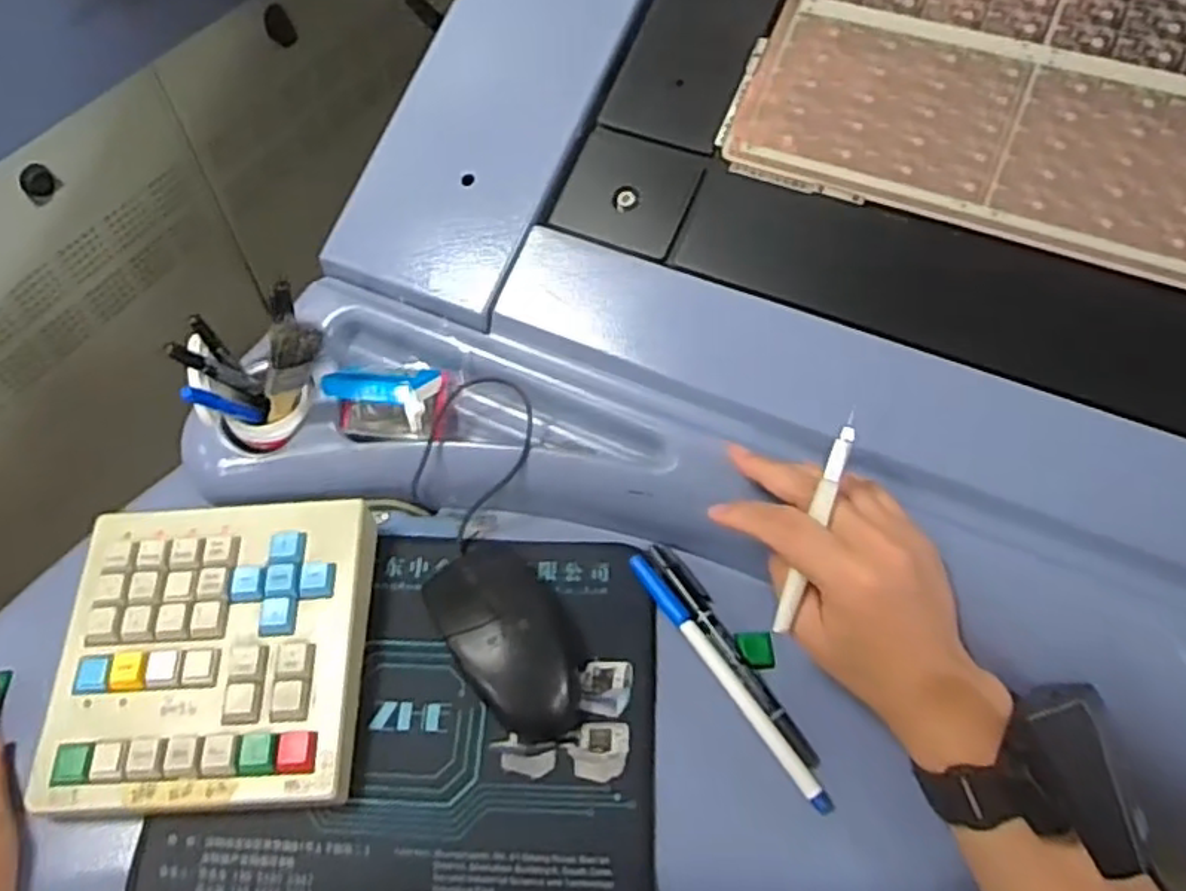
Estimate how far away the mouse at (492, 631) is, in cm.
46.4
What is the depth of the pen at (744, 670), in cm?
46.4
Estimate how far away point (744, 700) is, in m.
0.448
